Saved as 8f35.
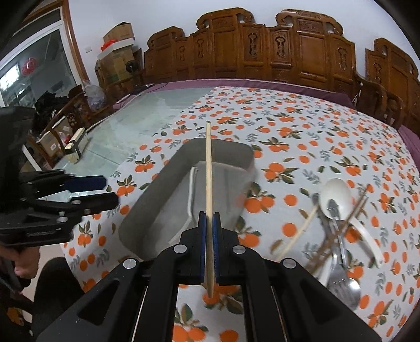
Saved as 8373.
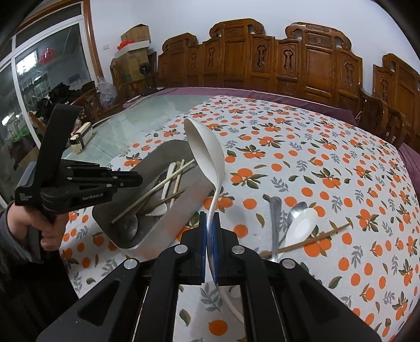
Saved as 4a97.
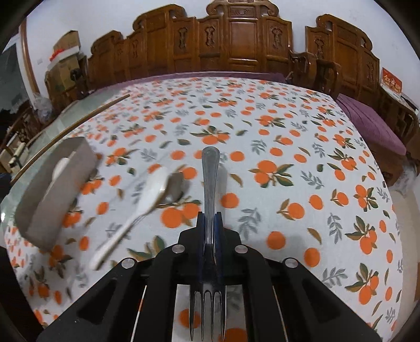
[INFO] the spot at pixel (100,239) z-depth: 15.6 cm.
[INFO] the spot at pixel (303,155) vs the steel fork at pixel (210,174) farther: The spot at pixel (303,155).
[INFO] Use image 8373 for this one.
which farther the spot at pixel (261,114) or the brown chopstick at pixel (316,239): The spot at pixel (261,114).
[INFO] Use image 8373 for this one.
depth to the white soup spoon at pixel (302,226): 18.5 cm.
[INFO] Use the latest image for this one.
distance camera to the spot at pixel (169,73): 109.9 cm.
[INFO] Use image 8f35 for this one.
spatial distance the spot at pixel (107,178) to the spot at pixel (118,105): 130.3 cm.
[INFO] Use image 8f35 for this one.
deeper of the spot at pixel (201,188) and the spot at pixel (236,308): The spot at pixel (201,188).
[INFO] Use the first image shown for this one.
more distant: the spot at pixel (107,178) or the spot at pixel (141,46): The spot at pixel (141,46).
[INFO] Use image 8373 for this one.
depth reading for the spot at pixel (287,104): 85.3 cm.
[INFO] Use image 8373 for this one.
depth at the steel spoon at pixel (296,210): 20.5 cm.
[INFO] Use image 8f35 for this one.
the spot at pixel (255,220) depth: 21.4 cm.
